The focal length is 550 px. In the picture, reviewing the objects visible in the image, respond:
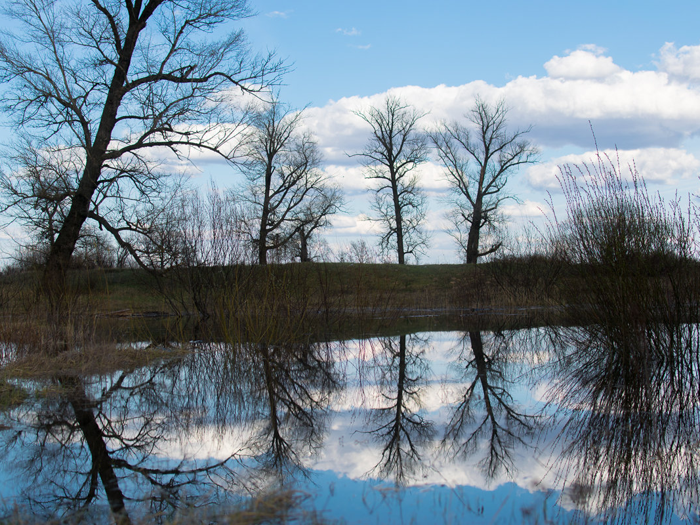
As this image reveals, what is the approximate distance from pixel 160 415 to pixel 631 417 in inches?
173

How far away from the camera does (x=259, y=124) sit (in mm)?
31340

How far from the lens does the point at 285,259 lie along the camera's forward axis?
11.3 metres

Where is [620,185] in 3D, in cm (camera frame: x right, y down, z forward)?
(372, -106, 761)

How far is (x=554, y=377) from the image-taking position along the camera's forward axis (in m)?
6.96

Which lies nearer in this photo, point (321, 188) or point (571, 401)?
point (571, 401)

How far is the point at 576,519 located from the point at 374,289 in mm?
19229

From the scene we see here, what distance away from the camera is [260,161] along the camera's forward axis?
32557mm

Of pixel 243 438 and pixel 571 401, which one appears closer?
pixel 243 438

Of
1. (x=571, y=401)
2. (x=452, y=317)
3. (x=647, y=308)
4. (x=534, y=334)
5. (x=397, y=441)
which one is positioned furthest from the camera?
(x=452, y=317)

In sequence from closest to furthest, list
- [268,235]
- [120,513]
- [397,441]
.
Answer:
1. [120,513]
2. [397,441]
3. [268,235]

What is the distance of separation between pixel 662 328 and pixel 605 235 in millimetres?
1417

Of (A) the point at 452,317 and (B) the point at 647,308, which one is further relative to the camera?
(A) the point at 452,317

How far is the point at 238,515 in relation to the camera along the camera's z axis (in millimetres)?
2839

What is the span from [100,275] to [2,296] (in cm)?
621

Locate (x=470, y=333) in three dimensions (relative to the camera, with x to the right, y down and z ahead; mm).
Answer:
(2598, 1533, 11835)

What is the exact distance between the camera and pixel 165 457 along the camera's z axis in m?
4.13

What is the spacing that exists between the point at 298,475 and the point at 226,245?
6909 millimetres

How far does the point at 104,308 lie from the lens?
20.5 meters

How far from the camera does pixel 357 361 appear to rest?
8551mm

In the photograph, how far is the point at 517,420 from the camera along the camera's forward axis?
16.2 feet

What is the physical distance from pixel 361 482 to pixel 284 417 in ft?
6.06

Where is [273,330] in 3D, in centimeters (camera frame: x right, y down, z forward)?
(-133, 118, 950)
